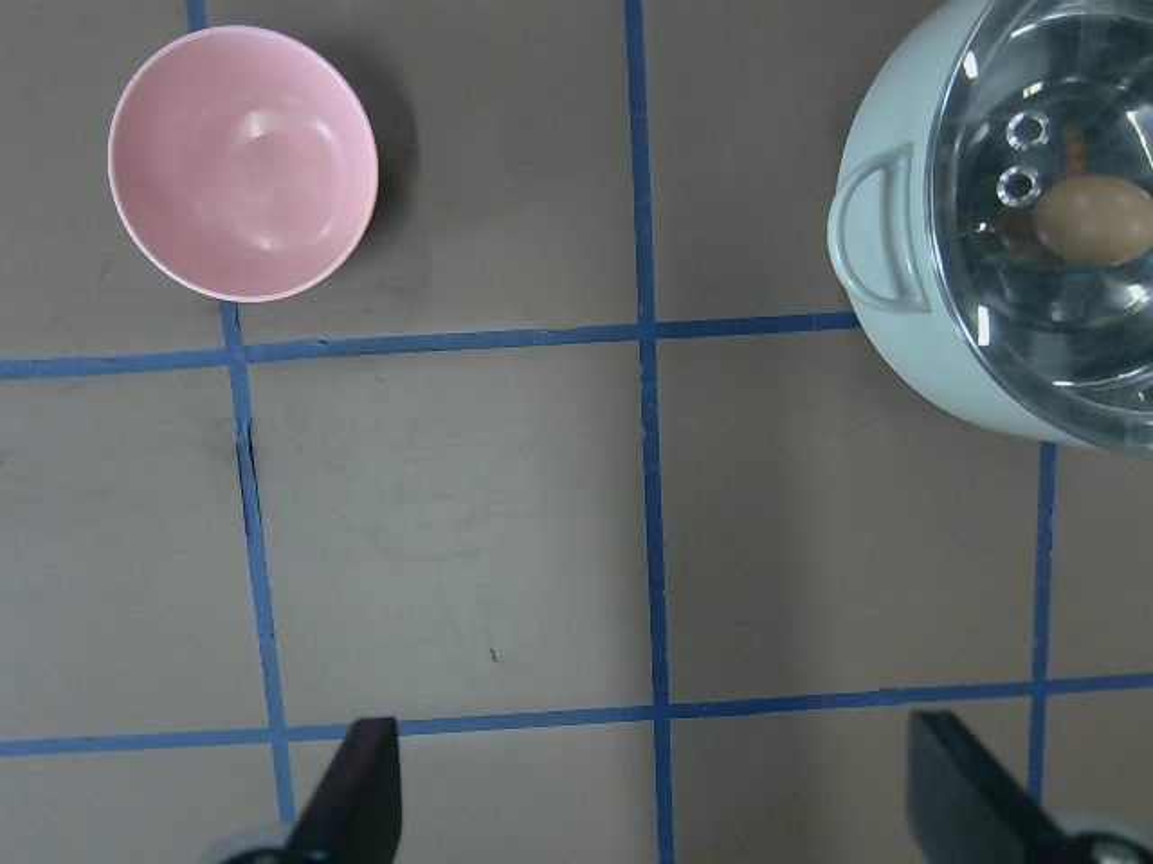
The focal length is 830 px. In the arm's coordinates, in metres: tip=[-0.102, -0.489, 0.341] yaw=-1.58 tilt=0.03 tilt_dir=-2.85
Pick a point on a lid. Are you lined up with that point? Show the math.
Lid: pixel (1042, 134)
Spot straight below the gripper: (596, 451)
Offset right in the picture ≈ 0.237 m
Offset up in the picture ≈ 0.173 m
Picture right, in the arm's axes = (cos(yaw), sin(yaw)) = (cos(-1.58), sin(-1.58)) = (-0.009, -1.000)
Picture up, in the arm's axes = (-sin(yaw), cos(yaw)) = (1.000, -0.009)
Move = offset right * picture right + offset up * picture up = 0.237 * (-0.009, -1.000) + 0.173 * (1.000, -0.009) = (0.171, -0.239) m
Goal = tip + move = (-0.102, -0.489) + (0.171, -0.239) = (0.069, -0.728) m
Distance to move = sqrt(0.171^2 + (-0.239)^2) = 0.294 m
Lined up (within 0.02 m)? 0.294 >= 0.02, so no
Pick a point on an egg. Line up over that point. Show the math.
Egg: pixel (1094, 216)
Spot straight below the gripper: (596, 451)
Offset right in the picture ≈ 0.250 m
Offset up in the picture ≈ 0.126 m
Picture right, in the arm's axes = (cos(yaw), sin(yaw)) = (cos(-1.58), sin(-1.58)) = (-0.009, -1.000)
Picture up, in the arm's axes = (-sin(yaw), cos(yaw)) = (1.000, -0.009)
Move = offset right * picture right + offset up * picture up = 0.250 * (-0.009, -1.000) + 0.126 * (1.000, -0.009) = (0.124, -0.251) m
Goal = tip + move = (-0.102, -0.489) + (0.124, -0.251) = (0.022, -0.740) m
Distance to move = sqrt(0.124^2 + (-0.251)^2) = 0.280 m
Lined up before the move (within 0.02 m)? 0.280 >= 0.02, so no
